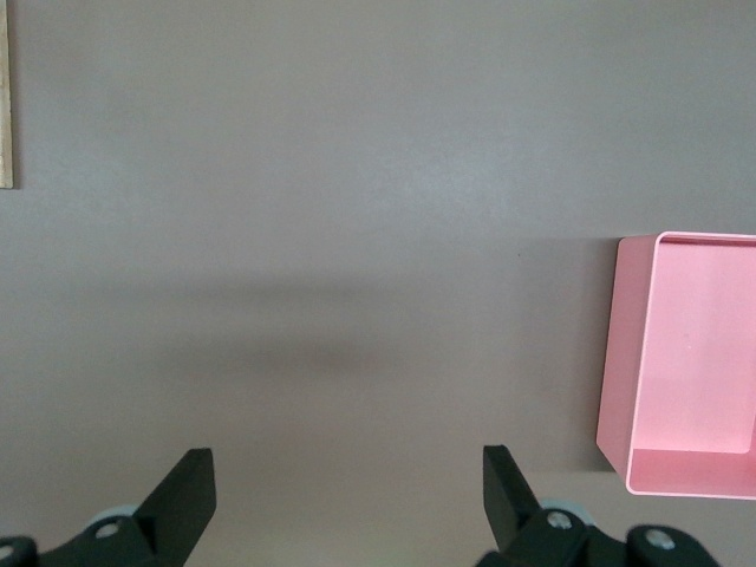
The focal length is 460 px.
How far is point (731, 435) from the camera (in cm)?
64.4
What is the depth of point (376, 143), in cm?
59.2
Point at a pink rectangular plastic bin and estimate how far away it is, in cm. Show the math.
Location: (678, 396)
Endpoints: (676, 233), (676, 494)
Size in the image = 494 - 233 = 261 px
Actual size ≈ 32.8 cm
Distance from the camera = focal length × actual size / size in the image = 460 × 32.8 / 261 = 57.8 cm
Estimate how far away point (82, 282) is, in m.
0.619
